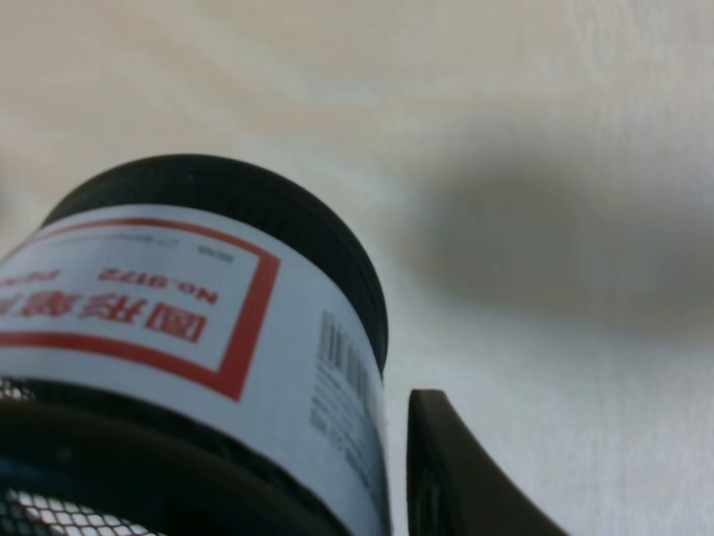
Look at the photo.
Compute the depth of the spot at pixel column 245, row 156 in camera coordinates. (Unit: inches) 11.3 in
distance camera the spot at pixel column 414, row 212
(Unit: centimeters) 29.2 cm
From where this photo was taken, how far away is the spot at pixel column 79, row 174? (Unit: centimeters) 28.7 cm
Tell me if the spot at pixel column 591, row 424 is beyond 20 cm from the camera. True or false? true
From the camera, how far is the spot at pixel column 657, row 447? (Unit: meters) 0.320 m
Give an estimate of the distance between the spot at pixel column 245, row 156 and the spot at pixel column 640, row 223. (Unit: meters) 0.171 m
